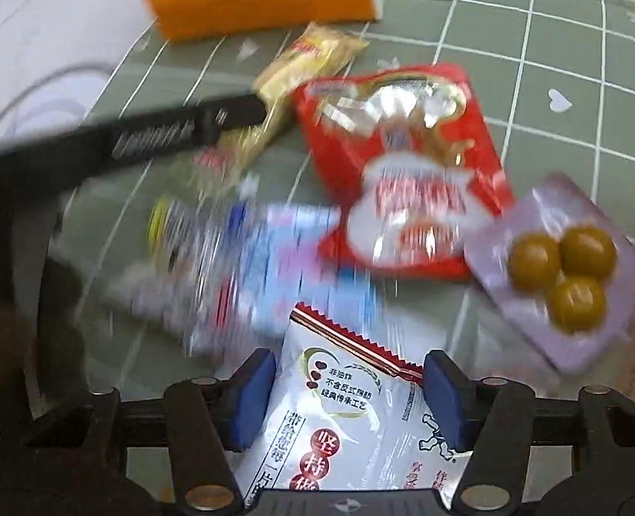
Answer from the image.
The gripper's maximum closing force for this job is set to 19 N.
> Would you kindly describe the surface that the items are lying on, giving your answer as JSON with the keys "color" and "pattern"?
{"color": "green", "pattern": "white grid lines with small white hearts"}
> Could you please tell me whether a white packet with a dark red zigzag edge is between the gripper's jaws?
Yes, a white packet with a dark red zigzag edge is between the jaws.
> If I drew a straight line from the point located at <311, 63> to point <122, 206>, how long would it be?
Point <122, 206> lies at a distance from the point located at <311, 63> of about 14.6 cm.
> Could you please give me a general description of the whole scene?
Several small packaged items, many of which look like snacks, are spread over a patterned surface. A black gripper with dark blue pads reaches in from the bottom, and a dark bar with blurred lettering extends in from the left. Part of an orange object is visible at the top edge.
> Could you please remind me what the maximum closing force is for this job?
The maximum closing force for this job is 19 N.
